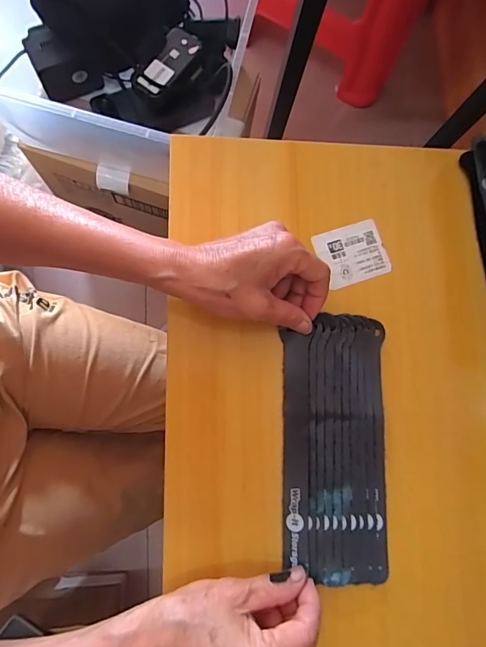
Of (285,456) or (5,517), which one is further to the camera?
(5,517)

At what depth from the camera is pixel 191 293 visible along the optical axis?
0.278 m

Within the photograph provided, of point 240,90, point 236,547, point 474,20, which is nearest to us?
point 236,547

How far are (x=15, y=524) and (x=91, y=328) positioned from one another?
19.8 centimetres

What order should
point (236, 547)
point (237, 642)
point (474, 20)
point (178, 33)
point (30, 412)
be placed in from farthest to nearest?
1. point (474, 20)
2. point (178, 33)
3. point (30, 412)
4. point (236, 547)
5. point (237, 642)

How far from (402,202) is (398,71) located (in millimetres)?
840

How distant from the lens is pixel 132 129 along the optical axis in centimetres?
42.3

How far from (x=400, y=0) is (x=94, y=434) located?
0.891 meters

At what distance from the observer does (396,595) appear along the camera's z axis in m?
0.314

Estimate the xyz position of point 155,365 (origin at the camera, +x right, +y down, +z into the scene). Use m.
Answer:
(-0.094, 0.044, 0.439)

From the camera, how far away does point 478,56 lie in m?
0.901

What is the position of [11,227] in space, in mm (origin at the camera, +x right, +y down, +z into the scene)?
(-154, -64, 273)

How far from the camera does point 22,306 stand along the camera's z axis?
16.64 inches

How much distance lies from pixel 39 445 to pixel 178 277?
29.2cm

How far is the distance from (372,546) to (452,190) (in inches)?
12.18

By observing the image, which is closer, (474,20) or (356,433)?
(356,433)

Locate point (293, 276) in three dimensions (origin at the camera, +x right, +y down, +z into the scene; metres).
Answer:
(0.040, -0.037, 0.324)

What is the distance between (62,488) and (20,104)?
393mm

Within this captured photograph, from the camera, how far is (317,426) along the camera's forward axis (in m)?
0.318

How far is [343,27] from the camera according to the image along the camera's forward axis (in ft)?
2.673

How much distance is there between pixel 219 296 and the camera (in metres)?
0.278

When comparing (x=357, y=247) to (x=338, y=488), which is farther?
(x=357, y=247)

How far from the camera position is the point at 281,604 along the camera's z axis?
0.923 ft
